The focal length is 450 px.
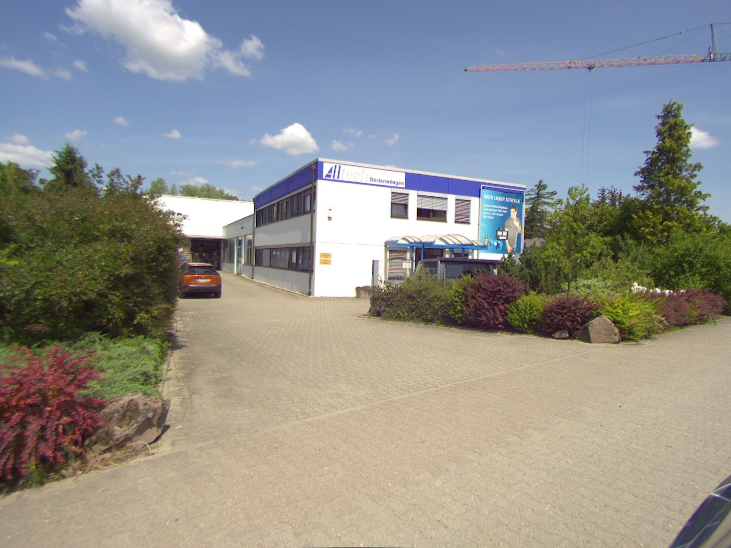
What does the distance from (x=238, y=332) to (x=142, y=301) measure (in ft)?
11.5

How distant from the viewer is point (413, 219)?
23.8 metres

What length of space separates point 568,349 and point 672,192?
16.4 m

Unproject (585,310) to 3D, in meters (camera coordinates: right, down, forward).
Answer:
(4.58, 0.73, 9.54)

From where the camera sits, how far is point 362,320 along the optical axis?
41.4 feet

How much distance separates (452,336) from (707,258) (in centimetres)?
1175

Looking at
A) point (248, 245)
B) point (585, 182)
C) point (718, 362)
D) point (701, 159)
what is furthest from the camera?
point (248, 245)

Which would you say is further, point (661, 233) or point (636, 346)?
point (661, 233)

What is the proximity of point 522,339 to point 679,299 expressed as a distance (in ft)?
16.5

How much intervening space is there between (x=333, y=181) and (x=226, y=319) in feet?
36.9

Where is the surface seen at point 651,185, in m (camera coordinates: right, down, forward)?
(13.38, -4.00, 21.35)

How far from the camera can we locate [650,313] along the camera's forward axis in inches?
390

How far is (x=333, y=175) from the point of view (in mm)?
21823

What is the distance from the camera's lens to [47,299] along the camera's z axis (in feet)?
17.9

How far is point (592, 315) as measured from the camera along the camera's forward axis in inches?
403

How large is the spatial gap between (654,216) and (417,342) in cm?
1696

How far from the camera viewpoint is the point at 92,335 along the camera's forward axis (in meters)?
5.80

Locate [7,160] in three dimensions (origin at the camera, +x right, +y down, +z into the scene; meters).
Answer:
(-29.14, -8.94, 36.50)

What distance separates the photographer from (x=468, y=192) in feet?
82.6

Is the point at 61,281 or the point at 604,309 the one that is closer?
the point at 61,281

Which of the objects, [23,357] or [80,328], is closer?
[23,357]

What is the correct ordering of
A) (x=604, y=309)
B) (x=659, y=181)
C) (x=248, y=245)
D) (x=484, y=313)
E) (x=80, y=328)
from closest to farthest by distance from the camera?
(x=80, y=328)
(x=604, y=309)
(x=484, y=313)
(x=659, y=181)
(x=248, y=245)

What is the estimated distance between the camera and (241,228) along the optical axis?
40649 millimetres
